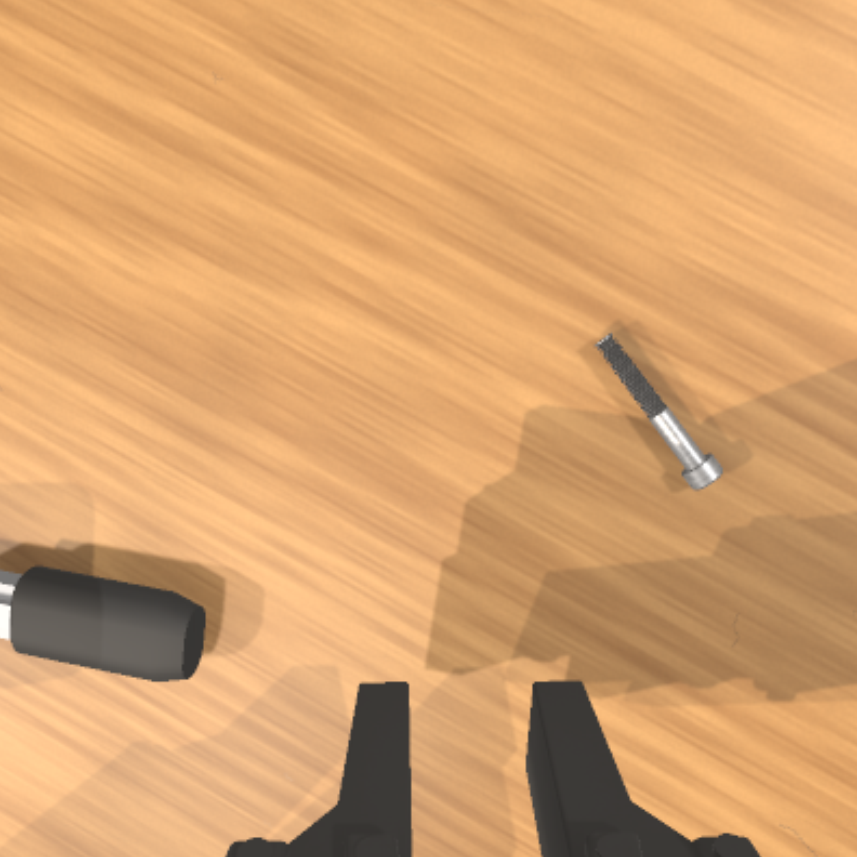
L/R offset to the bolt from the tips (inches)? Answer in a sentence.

Centering the tool tip on the bolt calls for a sideways translation of 1.3 inches right.

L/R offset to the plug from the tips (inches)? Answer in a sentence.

Centering the tool tip on the plug calls for a sideways translation of 2.9 inches left.

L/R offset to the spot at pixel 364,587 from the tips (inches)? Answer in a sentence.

Centering the tool tip on the spot at pixel 364,587 calls for a sideways translation of 0.7 inches left.

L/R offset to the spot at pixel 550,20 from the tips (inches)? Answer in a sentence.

Centering the tool tip on the spot at pixel 550,20 calls for a sideways translation of 0.6 inches right.

